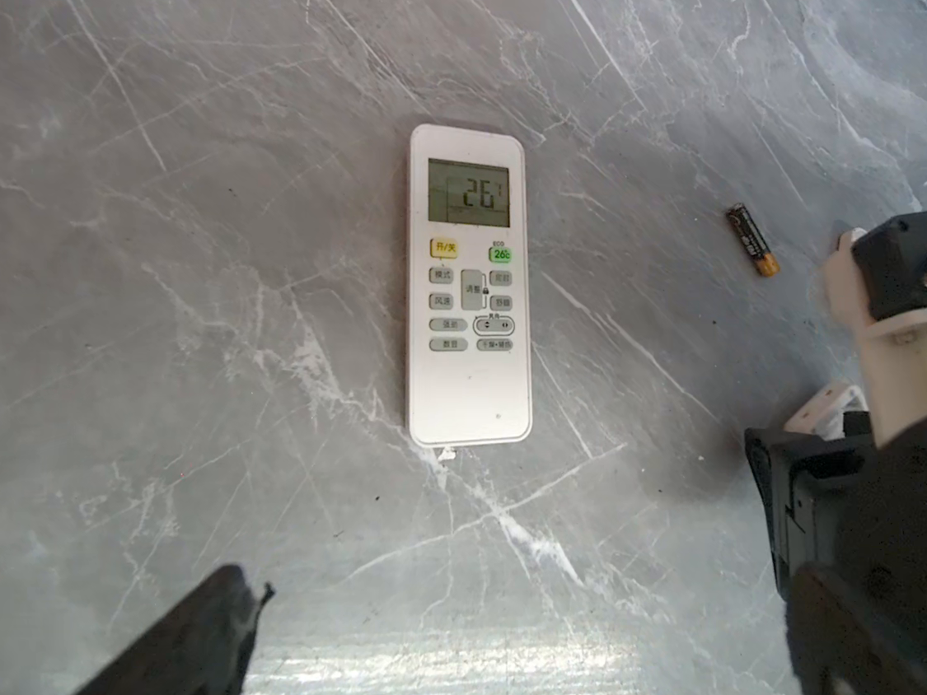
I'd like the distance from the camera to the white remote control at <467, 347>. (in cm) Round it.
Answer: 24
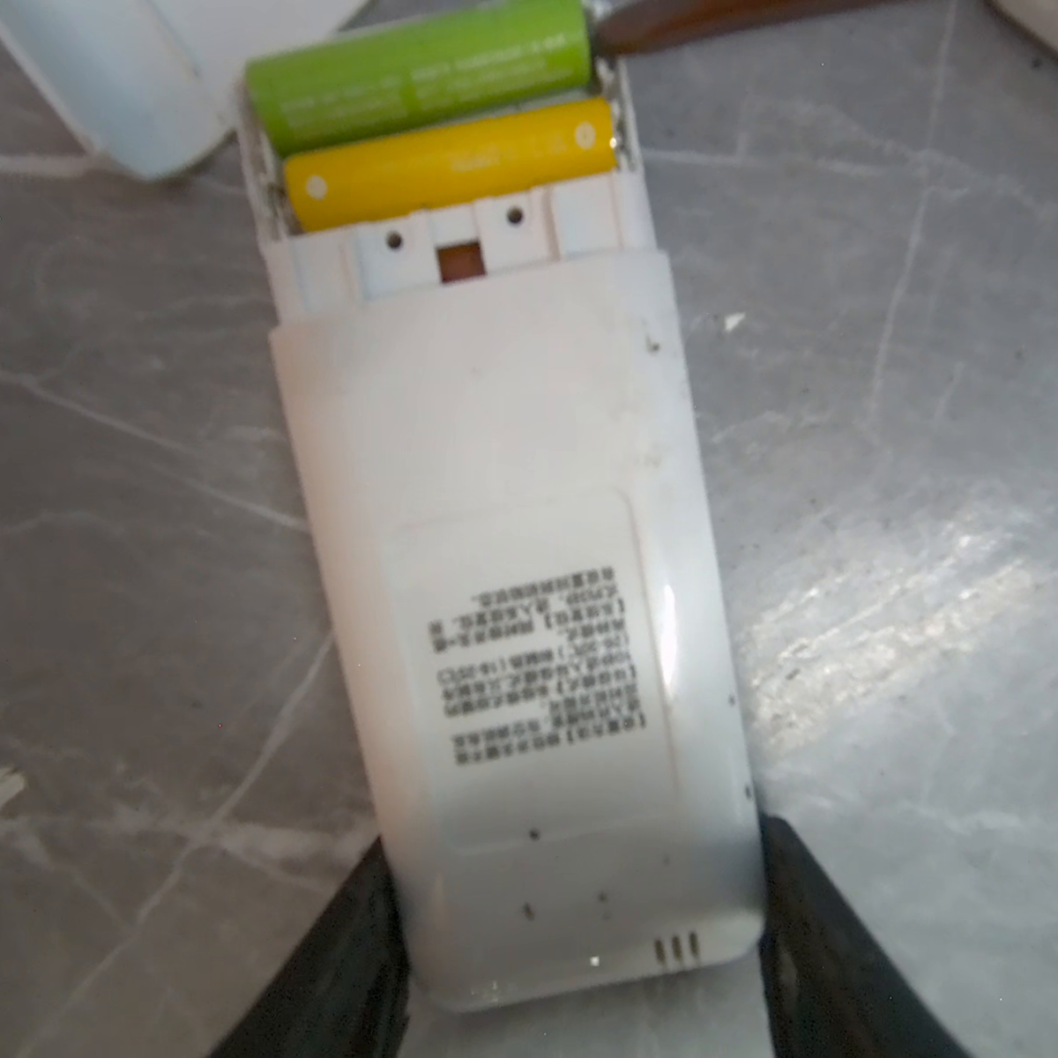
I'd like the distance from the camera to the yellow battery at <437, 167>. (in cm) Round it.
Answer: 8
